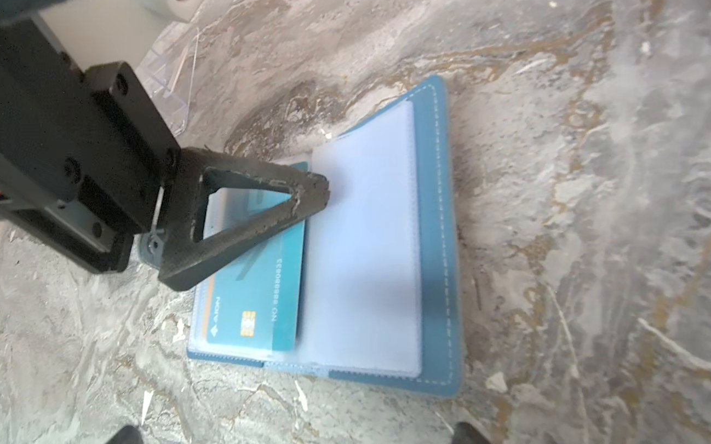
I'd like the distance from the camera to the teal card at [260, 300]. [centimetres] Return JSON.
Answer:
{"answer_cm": 16.7}
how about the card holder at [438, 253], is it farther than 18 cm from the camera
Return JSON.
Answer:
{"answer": false}
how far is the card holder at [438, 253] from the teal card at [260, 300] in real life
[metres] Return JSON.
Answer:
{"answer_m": 0.085}
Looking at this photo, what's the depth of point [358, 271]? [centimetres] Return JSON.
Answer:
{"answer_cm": 14.7}
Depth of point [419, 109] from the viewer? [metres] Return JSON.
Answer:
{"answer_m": 0.144}
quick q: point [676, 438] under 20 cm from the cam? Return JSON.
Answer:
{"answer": true}
